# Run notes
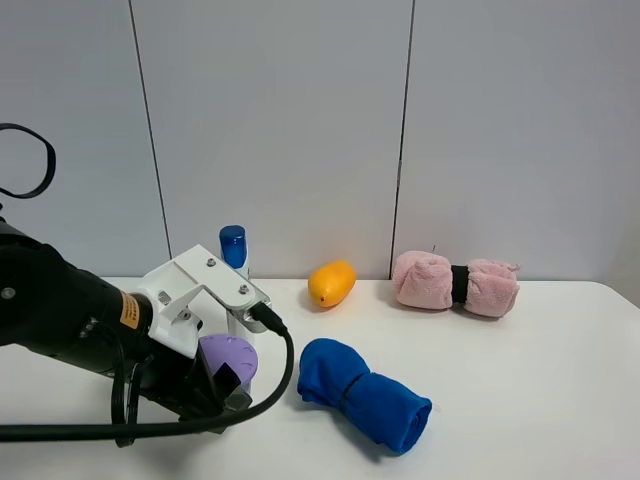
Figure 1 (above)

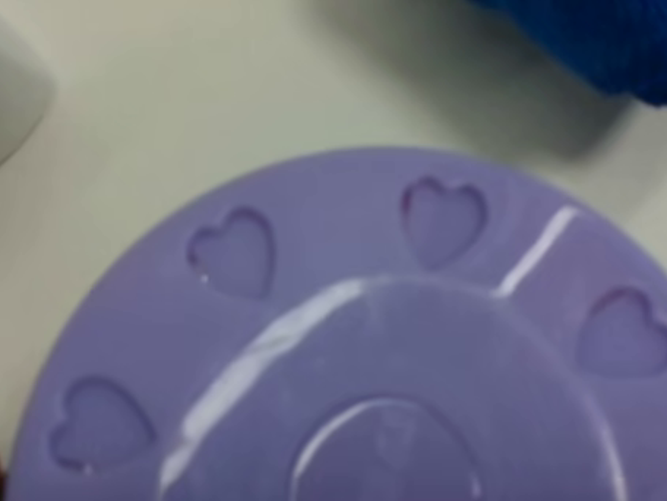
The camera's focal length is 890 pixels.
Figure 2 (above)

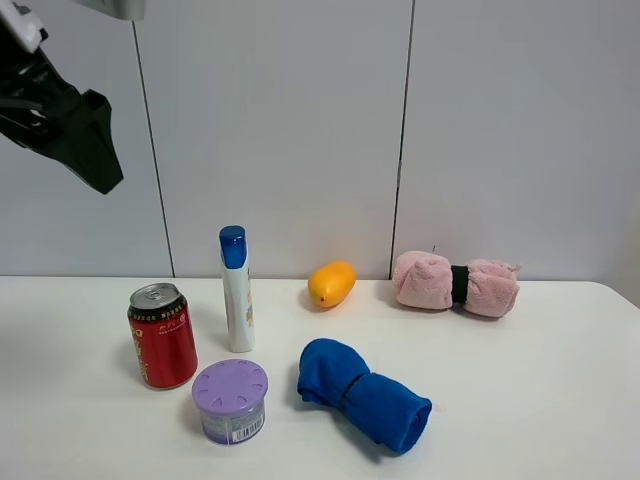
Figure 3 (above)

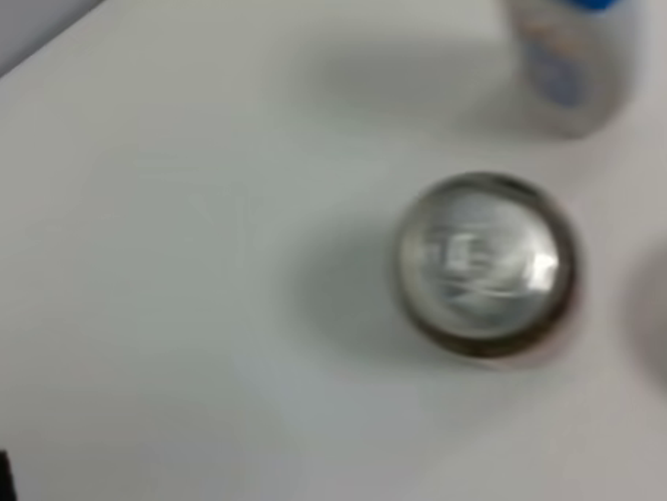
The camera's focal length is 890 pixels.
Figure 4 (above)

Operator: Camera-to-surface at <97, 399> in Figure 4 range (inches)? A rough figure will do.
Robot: Measured from the camera, the surface at <97, 399> in Figure 4 is 17 inches away.
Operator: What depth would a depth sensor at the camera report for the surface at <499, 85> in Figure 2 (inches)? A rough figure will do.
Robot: Relative to the camera, the surface at <499, 85> in Figure 2 sits at a depth of 7 inches.
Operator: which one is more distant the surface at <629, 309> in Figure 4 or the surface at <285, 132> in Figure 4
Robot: Of the two, the surface at <629, 309> in Figure 4 and the surface at <285, 132> in Figure 4, the farther is the surface at <285, 132> in Figure 4.
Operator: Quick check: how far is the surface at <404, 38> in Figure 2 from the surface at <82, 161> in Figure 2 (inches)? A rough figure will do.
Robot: In the real scene, the surface at <404, 38> in Figure 2 and the surface at <82, 161> in Figure 2 are separated by 3 inches, point to point.
